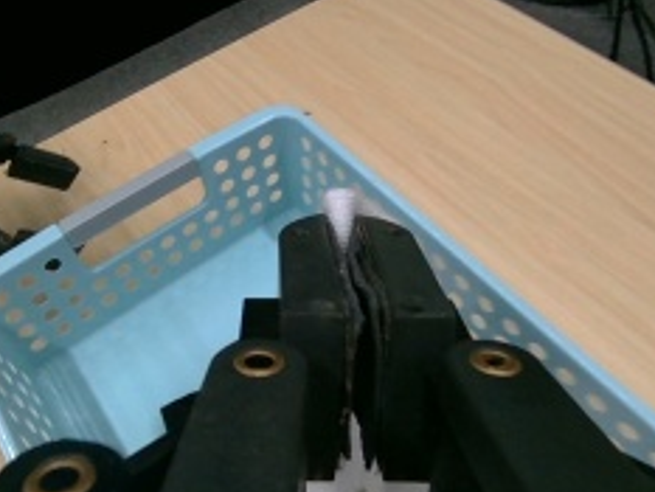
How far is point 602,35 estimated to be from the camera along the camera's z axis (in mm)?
1489

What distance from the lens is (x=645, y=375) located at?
1.117ft

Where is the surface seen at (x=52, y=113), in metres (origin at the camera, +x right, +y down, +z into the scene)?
(-0.496, -0.238, 1.059)

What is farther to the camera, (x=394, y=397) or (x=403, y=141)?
(x=403, y=141)

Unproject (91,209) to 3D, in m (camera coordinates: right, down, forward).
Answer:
(-0.123, -0.019, 0.309)

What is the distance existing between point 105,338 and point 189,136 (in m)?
0.174

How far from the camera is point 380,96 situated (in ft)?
1.551

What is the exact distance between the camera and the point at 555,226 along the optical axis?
0.398 metres

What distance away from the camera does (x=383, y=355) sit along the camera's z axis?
8.0 cm

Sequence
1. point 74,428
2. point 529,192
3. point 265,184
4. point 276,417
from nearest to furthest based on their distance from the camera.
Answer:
point 276,417 < point 74,428 < point 265,184 < point 529,192

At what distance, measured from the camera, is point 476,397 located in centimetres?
6.8

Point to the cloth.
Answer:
(341, 209)

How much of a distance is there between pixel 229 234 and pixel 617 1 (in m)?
1.538

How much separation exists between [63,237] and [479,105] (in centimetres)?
31.3

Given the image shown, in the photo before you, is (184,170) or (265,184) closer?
(184,170)

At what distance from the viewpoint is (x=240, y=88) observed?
48.5 cm

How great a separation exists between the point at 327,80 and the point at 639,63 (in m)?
1.209

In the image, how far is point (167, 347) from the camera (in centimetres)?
35.1
